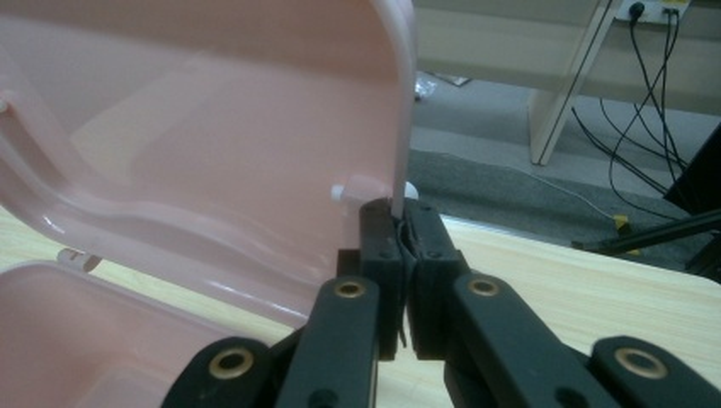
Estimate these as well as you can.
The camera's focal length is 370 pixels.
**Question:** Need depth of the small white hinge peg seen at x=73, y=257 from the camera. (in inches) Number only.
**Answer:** 8.1

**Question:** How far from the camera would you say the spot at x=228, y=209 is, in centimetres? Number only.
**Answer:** 18.8

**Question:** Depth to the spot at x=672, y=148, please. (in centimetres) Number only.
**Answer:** 146.2

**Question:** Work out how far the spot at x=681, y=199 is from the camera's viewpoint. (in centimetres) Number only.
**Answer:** 115.2

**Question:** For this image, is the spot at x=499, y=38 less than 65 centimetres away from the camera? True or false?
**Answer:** False

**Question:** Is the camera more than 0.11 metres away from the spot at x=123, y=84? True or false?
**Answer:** True

